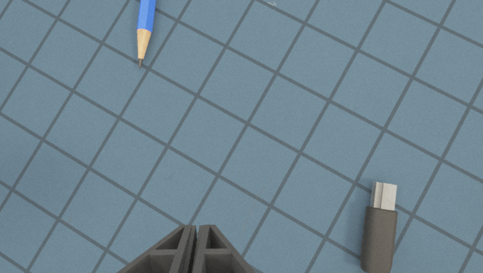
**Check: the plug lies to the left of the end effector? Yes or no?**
no

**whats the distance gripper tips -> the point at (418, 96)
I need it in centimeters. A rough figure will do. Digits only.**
18

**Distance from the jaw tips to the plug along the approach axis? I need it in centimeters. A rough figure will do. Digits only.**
8

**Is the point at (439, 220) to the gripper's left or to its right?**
right

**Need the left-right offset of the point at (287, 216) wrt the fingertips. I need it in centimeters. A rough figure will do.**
right by 4

